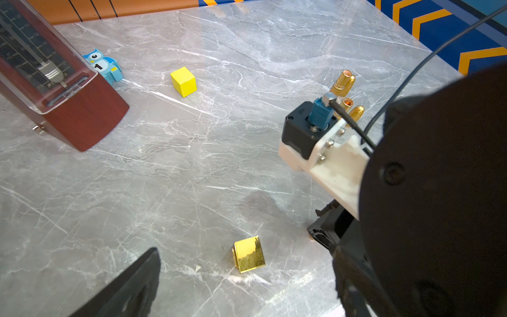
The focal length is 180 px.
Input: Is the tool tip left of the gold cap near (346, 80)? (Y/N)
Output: Y
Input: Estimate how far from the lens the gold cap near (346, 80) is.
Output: 306 mm
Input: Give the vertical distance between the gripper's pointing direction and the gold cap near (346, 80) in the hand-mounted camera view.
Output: Up: 56 mm
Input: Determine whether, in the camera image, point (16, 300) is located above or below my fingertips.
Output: Below
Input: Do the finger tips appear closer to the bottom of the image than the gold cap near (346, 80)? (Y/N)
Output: Y
